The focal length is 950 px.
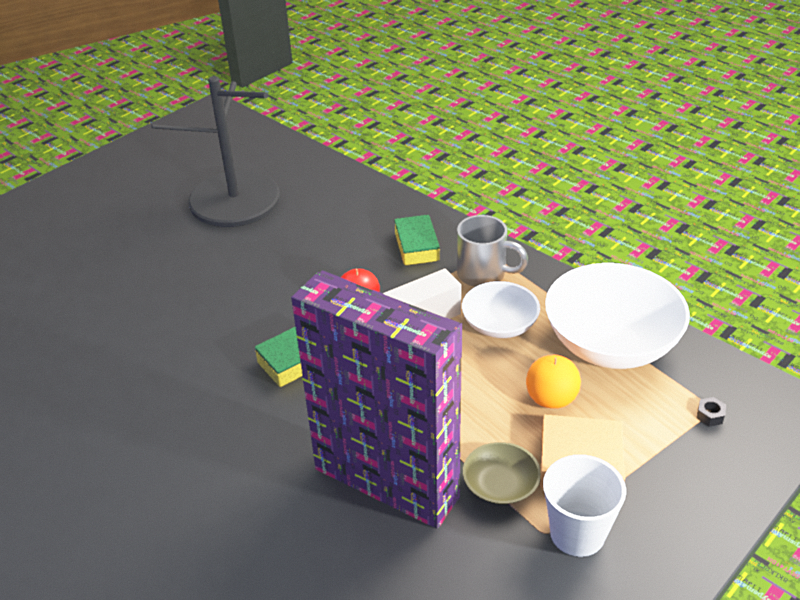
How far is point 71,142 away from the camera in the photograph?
3.53 metres

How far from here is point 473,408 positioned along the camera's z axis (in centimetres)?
122.6

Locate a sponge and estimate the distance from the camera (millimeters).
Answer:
(417, 239), 1458 millimeters

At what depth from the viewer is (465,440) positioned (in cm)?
118.5

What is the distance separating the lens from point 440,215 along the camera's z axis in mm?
1552

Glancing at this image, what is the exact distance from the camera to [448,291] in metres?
1.32

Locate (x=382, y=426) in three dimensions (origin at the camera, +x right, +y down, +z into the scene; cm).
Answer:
(-1.9, 13.7, 102.7)

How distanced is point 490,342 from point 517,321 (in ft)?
0.18

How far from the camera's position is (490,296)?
53.93 inches

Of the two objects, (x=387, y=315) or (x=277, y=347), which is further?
(x=277, y=347)

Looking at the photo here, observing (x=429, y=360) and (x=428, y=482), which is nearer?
(x=429, y=360)

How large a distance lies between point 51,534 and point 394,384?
1.507 feet

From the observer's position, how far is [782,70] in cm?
377.9

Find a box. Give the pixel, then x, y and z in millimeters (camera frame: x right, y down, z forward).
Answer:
(382, 394), at (-18, 99, 992)

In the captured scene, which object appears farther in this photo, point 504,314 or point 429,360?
point 504,314

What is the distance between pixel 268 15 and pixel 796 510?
8.724ft

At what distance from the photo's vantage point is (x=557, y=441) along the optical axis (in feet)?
3.73

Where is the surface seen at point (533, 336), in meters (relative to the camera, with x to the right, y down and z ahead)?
(0.187, 0.051, 1.325)

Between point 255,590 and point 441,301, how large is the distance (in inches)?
18.92
